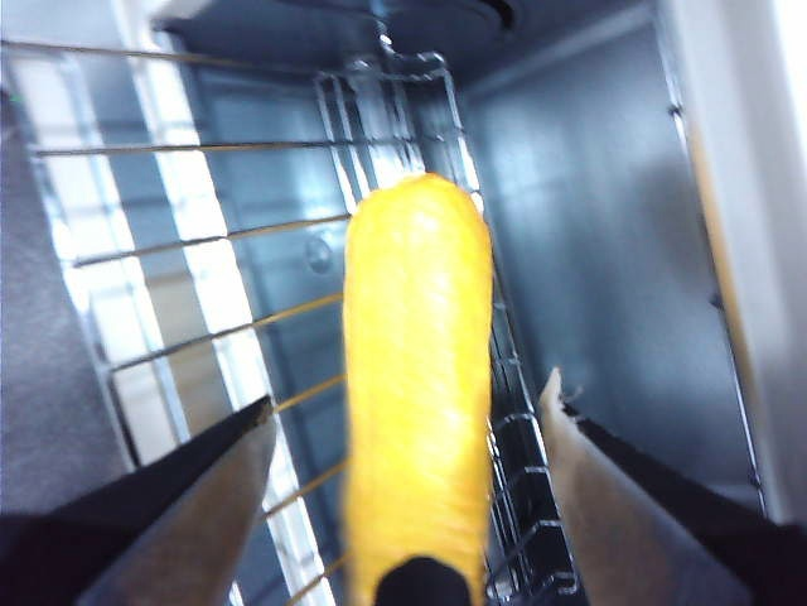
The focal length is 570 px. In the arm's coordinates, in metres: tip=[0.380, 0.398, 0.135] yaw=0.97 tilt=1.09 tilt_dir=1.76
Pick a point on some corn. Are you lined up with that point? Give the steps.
Corn: pixel (416, 393)
Where the gripper would land if it went straight down: (413, 411)
Error right in the picture ≈ -0.016 m
Error up in the picture ≈ 0.001 m
Picture right, in the arm's axes = (cos(yaw), sin(yaw)) = (cos(0.97), sin(0.97)) = (0.565, 0.825)
Picture up, in the arm's axes = (-sin(yaw), cos(yaw)) = (-0.825, 0.565)
Move = error right * picture right + error up * picture up = -0.016 * (0.565, 0.825) + 0.001 * (-0.825, 0.565) = (-0.010, -0.013) m
Goal = tip + move = (0.380, 0.398) + (-0.010, -0.013) = (0.370, 0.385) m
Distance to move = sqrt((-0.010)^2 + (-0.013)^2) = 0.016 m
Lined up (within 0.02 m)? 0.016 < 0.02, so yes
